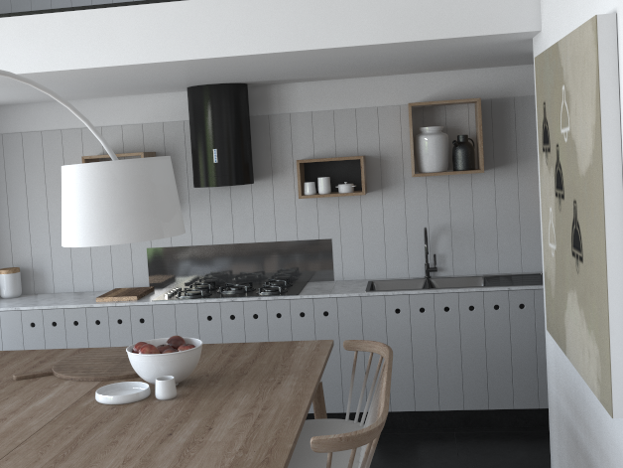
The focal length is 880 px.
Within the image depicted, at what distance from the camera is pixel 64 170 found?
10.1 feet

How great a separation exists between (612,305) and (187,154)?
4.03 metres

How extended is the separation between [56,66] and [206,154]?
162 centimetres

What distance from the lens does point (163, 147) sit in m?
6.23

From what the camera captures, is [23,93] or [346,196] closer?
[23,93]

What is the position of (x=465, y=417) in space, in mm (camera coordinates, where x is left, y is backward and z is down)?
(-976, -5611, 1159)

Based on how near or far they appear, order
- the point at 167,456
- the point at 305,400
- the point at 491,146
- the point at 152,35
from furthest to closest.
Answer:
the point at 491,146 → the point at 152,35 → the point at 305,400 → the point at 167,456

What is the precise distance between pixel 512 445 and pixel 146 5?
3.26 metres

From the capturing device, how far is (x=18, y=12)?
4.30 m

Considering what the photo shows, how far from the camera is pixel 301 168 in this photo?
235 inches

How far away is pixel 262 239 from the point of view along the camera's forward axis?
6.22 metres

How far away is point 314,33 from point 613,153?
1.89m

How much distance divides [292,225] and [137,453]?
3.50m

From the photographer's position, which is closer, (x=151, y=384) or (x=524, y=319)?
(x=151, y=384)

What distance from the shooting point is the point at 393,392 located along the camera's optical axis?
18.5 ft

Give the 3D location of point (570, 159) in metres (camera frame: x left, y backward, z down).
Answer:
(-0.92, -3.16, -0.27)

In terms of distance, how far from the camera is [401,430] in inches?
222

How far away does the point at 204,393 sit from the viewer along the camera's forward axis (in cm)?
344

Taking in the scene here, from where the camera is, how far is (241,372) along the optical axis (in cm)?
375

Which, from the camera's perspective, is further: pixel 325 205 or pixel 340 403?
pixel 325 205

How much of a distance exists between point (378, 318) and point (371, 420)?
2.13 metres

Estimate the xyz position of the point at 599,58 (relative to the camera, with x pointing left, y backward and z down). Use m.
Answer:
(-0.85, -2.62, -0.52)

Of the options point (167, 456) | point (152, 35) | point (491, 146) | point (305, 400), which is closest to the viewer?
point (167, 456)
